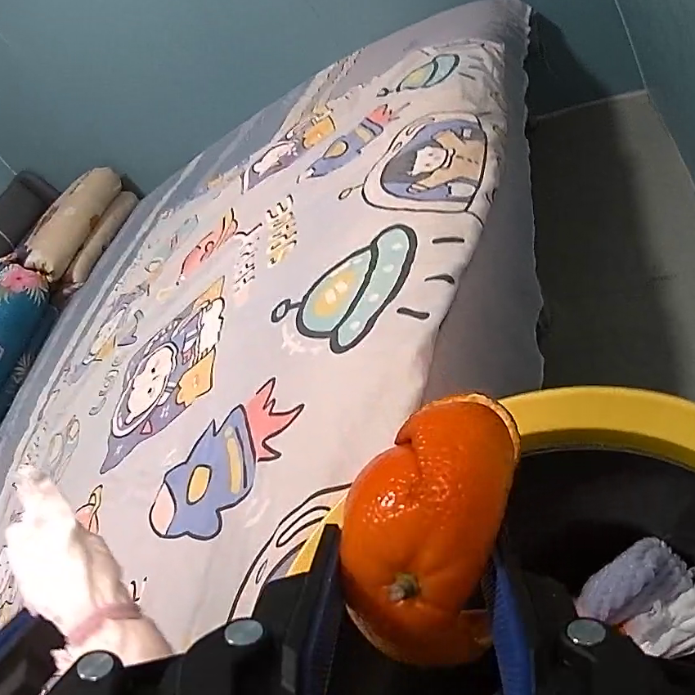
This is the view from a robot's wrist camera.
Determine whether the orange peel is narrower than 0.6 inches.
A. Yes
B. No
B. No

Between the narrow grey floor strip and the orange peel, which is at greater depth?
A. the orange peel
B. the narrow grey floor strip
B. the narrow grey floor strip

